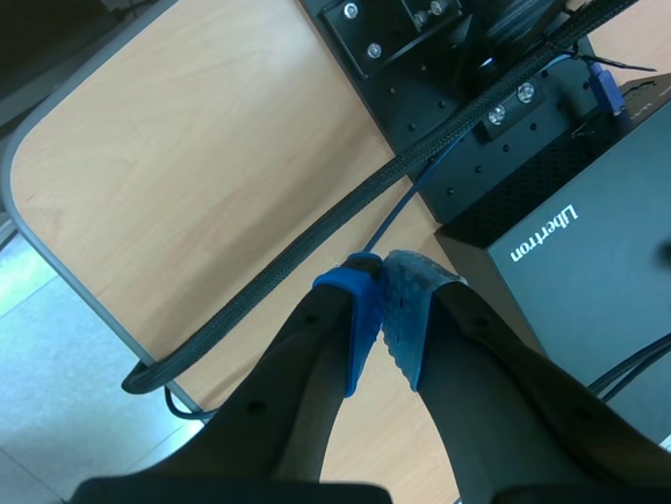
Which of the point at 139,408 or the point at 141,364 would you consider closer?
the point at 141,364

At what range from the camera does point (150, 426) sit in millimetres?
1102

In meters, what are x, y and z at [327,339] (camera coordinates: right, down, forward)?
(-0.001, 0.017, 0.088)

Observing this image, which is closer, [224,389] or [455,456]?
[455,456]

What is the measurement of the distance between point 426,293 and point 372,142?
26.6cm

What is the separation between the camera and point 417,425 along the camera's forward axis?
412 millimetres

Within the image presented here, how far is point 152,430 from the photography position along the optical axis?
3.623 ft

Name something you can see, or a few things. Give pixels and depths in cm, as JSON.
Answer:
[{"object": "black box", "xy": [593, 236], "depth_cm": 32.2}, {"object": "wooden desk", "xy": [200, 178], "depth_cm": 32.6}]

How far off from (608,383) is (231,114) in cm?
31.5

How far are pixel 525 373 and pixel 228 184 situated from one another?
0.288 metres

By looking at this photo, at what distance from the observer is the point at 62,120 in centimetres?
29.8

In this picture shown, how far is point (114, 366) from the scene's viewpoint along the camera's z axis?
1.057m

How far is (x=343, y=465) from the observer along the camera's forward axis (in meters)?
0.402

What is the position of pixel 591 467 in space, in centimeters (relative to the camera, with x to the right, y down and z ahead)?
(3.3, 2.8, 5.8)

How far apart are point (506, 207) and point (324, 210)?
0.136 metres

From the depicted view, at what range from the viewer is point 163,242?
0.328 m

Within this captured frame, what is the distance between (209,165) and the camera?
327 millimetres

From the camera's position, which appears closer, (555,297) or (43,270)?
(555,297)
